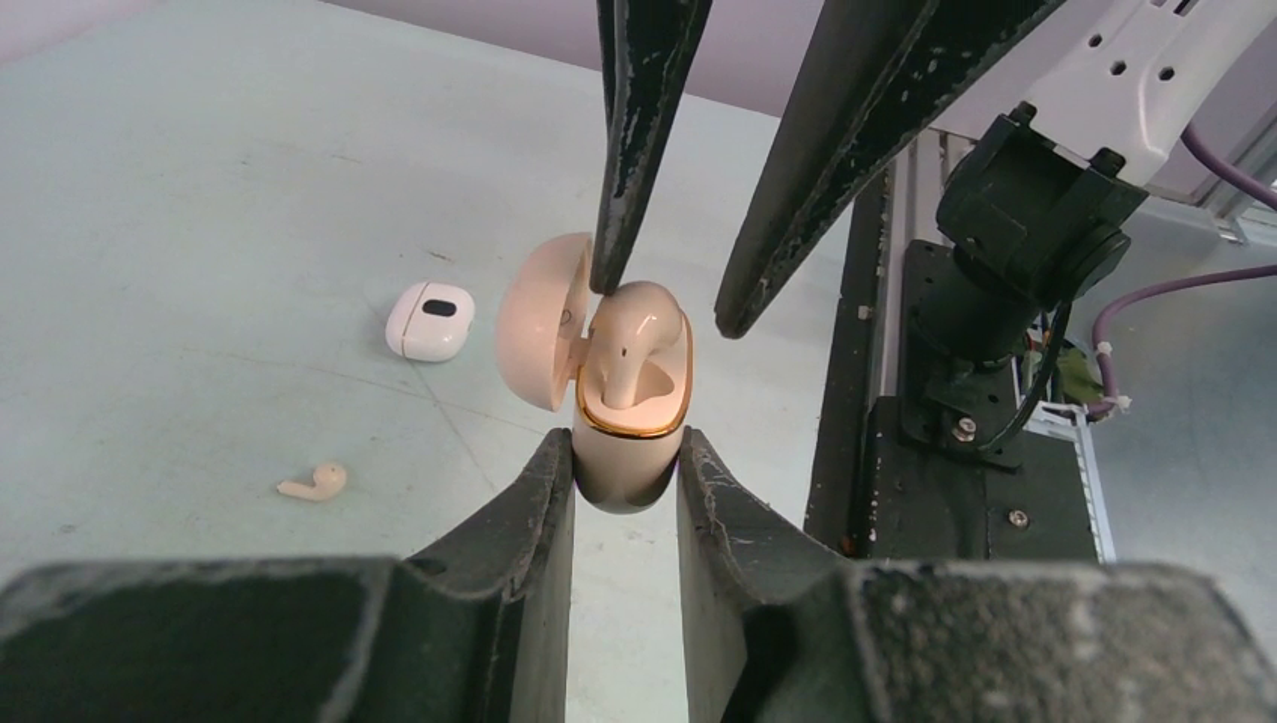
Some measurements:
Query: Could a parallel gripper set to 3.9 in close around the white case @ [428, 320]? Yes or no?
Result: Yes
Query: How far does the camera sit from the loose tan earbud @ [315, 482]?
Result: 30.8 cm
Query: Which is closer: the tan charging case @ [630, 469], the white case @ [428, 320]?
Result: The tan charging case
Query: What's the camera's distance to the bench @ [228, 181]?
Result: 46.4 cm
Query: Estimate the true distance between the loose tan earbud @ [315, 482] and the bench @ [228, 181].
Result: 28.4 cm
